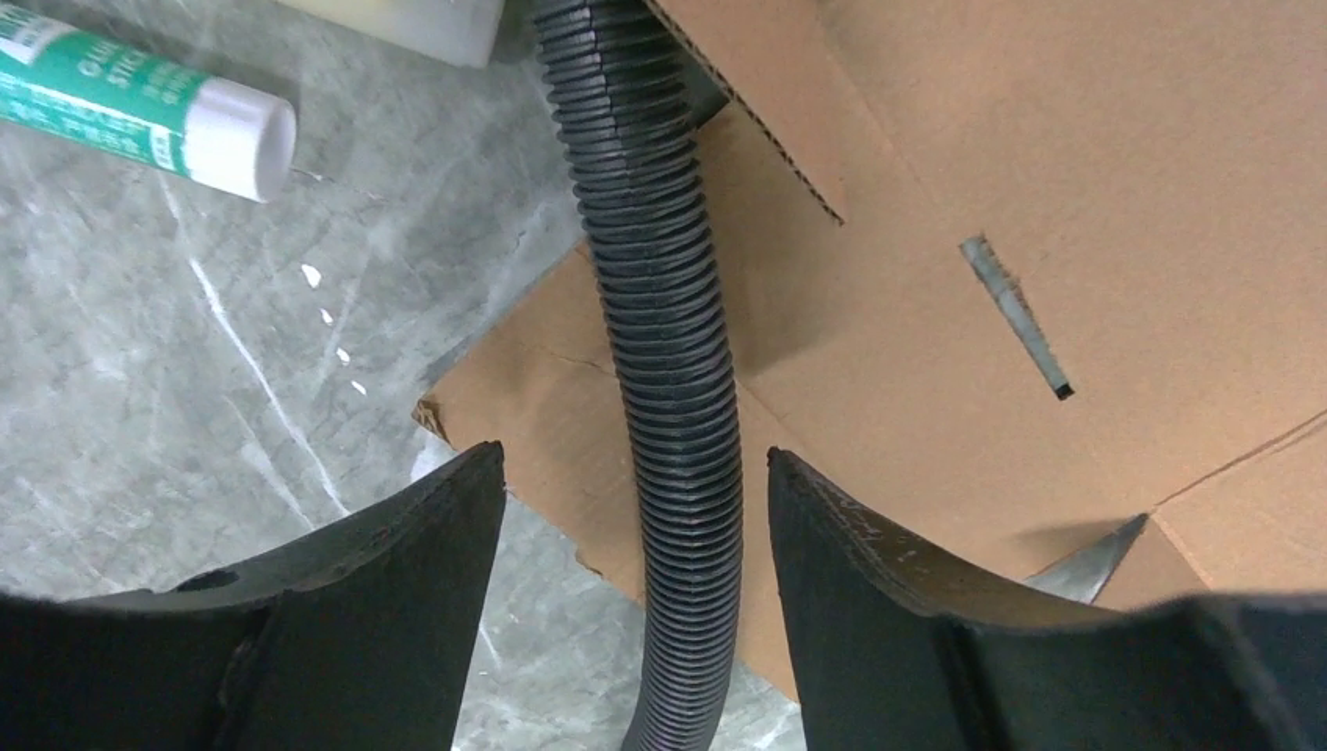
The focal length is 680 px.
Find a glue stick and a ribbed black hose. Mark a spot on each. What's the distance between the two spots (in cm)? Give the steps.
Glue stick: pixel (89, 89), depth ≈ 11.1 cm
Ribbed black hose: pixel (606, 43), depth ≈ 10.9 cm
Difference in the image plane ≈ 8.6 cm
Depth difference = 11.1 − 10.9 = 0.2 cm
Total distance = √(difference in the image plane² + depth difference²) = √(8.6² + 0.2²) = 8.6 cm
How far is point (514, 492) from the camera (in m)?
0.17
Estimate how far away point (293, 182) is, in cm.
13.9
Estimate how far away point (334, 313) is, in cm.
15.4
